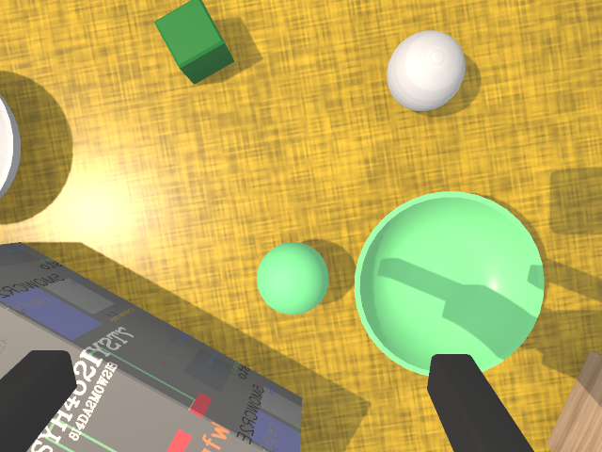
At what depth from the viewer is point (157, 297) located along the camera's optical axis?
0.229 meters

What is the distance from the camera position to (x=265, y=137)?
0.222 meters

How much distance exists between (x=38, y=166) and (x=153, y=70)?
3.63 inches

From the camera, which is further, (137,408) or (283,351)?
(283,351)

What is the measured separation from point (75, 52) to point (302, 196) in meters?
0.161

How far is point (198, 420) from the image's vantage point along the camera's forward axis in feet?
0.543

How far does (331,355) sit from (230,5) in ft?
0.717

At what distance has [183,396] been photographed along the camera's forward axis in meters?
0.171

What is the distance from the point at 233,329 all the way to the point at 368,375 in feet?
0.287

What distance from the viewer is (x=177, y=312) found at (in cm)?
22.9

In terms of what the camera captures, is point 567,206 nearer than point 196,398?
No

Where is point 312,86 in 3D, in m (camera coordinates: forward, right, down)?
(0.220, 0.007, -0.083)

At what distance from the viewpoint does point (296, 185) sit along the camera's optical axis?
0.223m

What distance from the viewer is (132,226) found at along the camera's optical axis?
0.227 meters

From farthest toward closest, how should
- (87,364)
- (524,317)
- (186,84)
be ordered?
(186,84) → (524,317) → (87,364)

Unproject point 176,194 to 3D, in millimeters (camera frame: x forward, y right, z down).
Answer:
(225, -76, -19)

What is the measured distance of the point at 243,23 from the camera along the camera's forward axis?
21.9 centimetres
